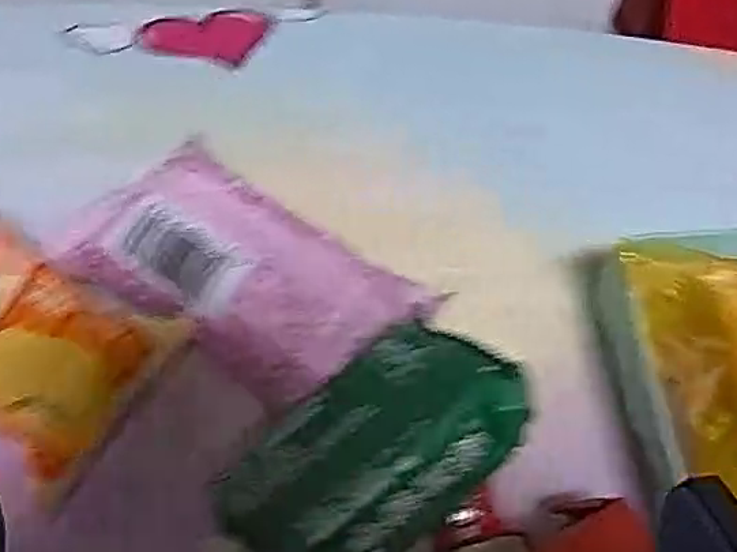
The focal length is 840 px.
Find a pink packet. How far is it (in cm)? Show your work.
Location: (286, 301)
Edge pixels: (200, 347), (288, 211)
Size in the image = √((288 − 200)² + (347 − 211)²) = 162 px
True size ≈ 4.5 cm
Depth = focal length × true size / size in the image = 840 × 4.5 / 162 = 23.3 cm
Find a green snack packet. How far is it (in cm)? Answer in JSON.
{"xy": [414, 424], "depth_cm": 18.9}
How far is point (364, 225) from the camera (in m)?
0.28
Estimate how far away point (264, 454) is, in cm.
20.4
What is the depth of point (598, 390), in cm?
24.9
